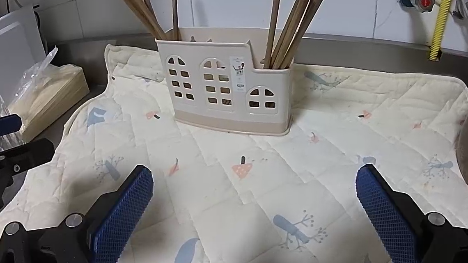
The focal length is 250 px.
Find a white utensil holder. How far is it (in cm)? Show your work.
Position in the image: (217, 94)
Endpoints: (222, 130), (224, 28)
Size in the image = sqrt((224 - 222)^2 + (130 - 28)^2) = 102 px
Real size: about 15.5 cm
Depth = focal length * real size / size in the image = 250 * 15.5 / 102 = 38.0 cm
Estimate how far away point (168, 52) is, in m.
0.343
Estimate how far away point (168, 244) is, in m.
0.222
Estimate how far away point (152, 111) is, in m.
0.431
